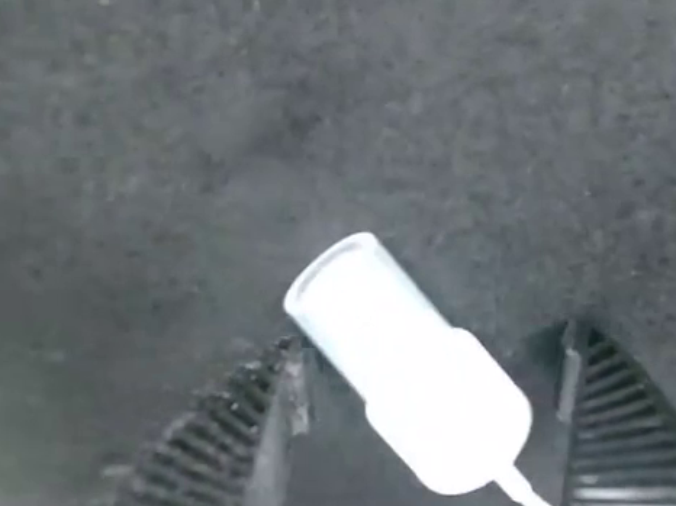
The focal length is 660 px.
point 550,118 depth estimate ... 10 cm
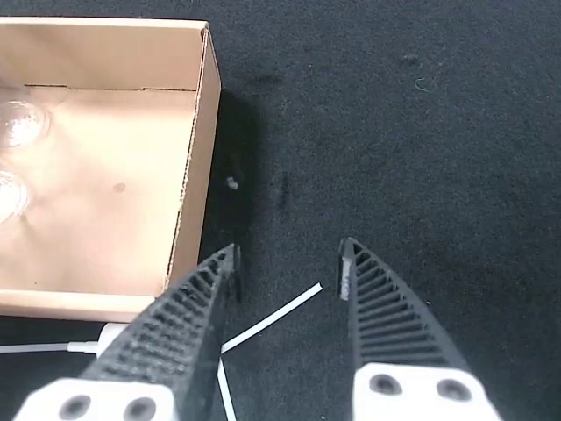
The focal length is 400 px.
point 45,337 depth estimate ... 20 cm
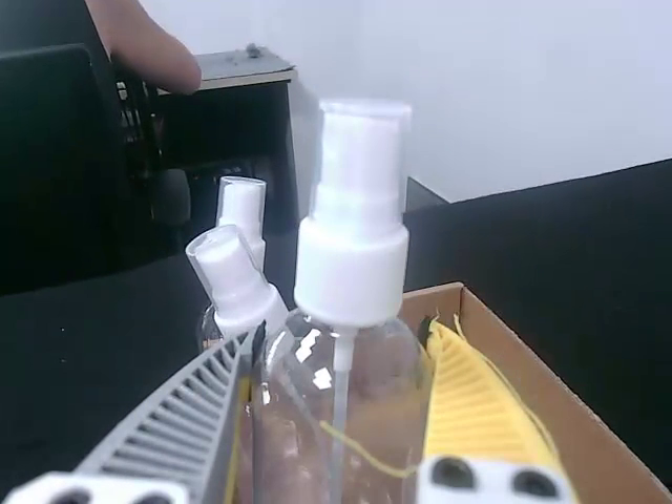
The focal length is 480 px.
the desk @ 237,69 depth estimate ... 138 cm
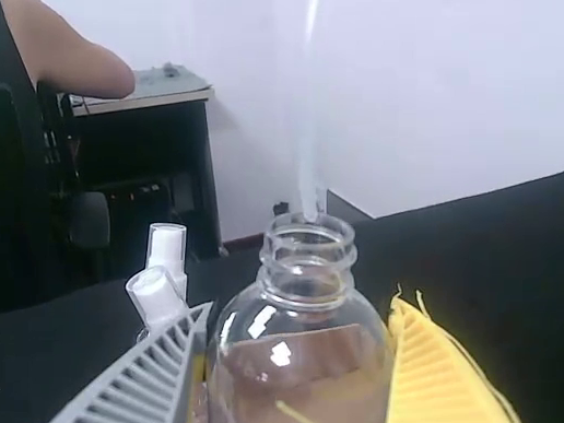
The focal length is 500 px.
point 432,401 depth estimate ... 9 cm
